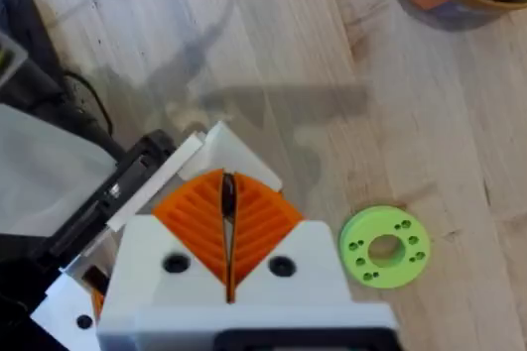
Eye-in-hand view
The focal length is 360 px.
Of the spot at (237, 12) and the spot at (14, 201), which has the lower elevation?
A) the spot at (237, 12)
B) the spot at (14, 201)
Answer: A
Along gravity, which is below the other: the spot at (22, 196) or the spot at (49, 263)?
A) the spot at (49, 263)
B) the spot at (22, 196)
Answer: A
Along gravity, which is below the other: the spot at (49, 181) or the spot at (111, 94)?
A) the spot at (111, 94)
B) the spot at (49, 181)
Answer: A
